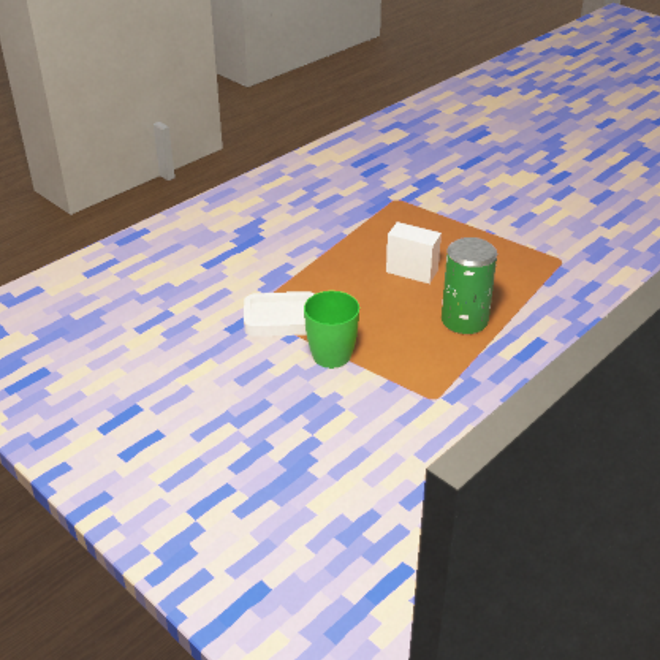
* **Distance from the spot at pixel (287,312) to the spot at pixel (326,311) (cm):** 8.6
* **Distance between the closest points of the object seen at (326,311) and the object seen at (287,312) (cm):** 2.3
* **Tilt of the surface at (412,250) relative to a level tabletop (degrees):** 89
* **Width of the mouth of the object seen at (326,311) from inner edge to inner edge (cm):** 6.8
